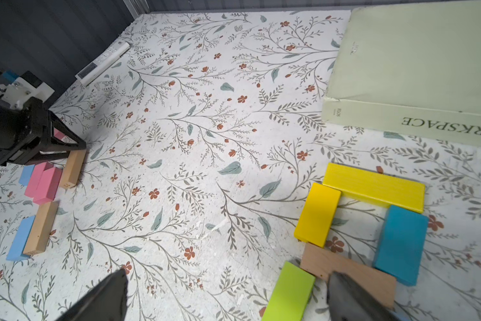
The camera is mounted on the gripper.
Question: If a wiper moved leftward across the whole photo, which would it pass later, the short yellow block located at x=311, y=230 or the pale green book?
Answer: the short yellow block

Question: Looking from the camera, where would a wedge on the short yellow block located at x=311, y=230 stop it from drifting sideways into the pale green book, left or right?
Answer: right

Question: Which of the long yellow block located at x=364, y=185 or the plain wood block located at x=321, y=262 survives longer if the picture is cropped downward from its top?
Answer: the plain wood block

